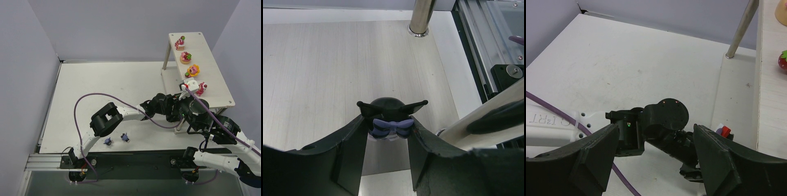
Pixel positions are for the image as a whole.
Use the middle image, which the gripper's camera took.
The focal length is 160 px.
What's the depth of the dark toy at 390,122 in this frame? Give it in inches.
Approximately 4.6 in
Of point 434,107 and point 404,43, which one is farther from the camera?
Point 404,43
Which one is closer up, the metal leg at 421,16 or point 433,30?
The metal leg at 421,16
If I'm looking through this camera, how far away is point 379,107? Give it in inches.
Approximately 4.7 in
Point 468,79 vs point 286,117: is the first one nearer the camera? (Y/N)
N
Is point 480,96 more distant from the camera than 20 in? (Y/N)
N
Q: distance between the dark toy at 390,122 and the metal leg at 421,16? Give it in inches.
Approximately 5.9 in
